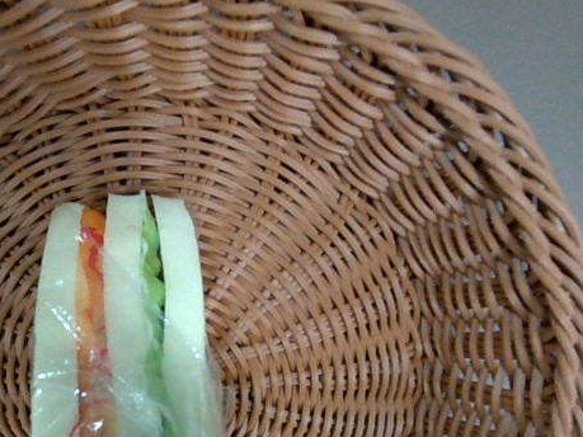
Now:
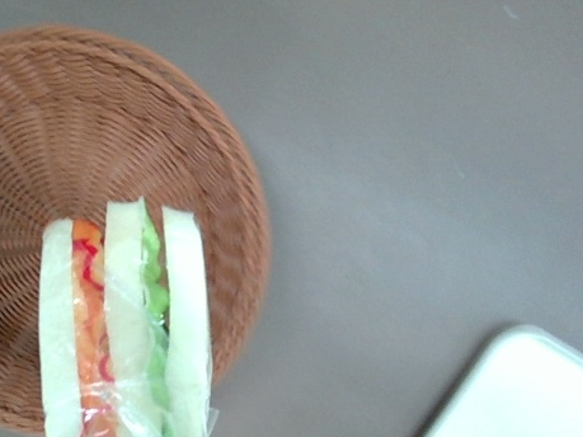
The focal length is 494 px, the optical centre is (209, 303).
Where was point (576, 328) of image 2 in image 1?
out of view
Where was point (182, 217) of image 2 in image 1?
moved
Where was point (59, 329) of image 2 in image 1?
moved
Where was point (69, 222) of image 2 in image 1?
moved
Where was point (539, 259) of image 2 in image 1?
out of view
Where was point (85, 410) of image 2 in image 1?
moved
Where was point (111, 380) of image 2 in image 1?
moved
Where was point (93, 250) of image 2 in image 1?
moved
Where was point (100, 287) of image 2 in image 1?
moved
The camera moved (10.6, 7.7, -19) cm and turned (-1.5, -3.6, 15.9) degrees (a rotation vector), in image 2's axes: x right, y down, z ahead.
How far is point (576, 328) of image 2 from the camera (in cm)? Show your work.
Same point in image 1: out of view, so can't triangulate
Estimated depth ~ 43.2 cm
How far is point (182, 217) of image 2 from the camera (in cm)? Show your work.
Same point in image 1: it moved, so can't triangulate
Estimated depth ~ 16.0 cm
